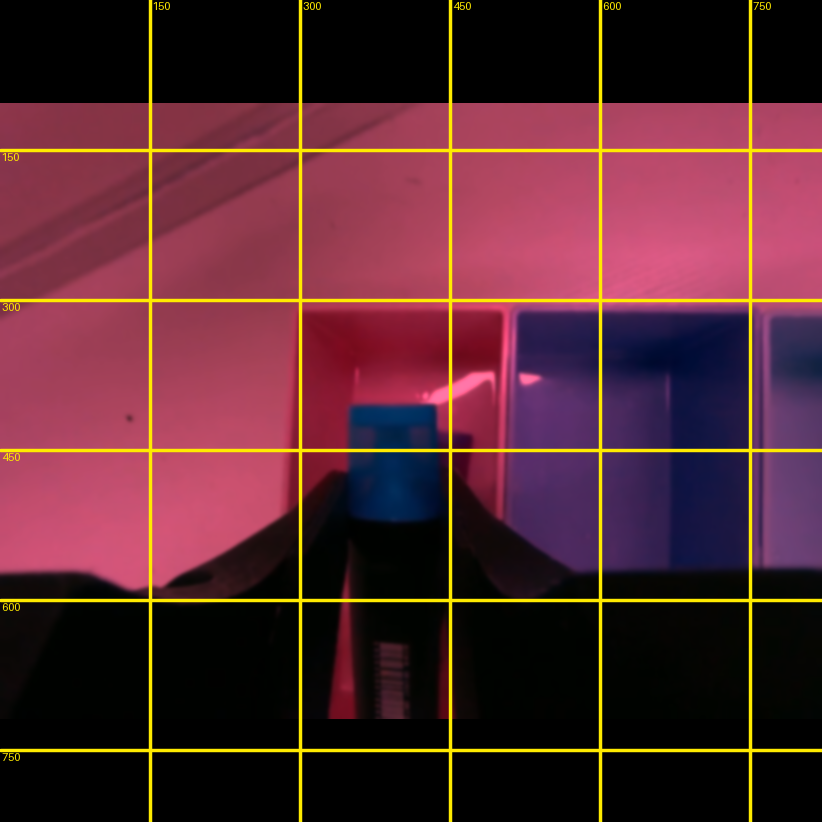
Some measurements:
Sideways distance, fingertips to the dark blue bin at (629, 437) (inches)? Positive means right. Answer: 3.9
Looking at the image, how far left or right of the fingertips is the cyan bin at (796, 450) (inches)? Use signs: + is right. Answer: 6.5
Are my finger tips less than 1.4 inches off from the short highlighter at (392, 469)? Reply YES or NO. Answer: YES.
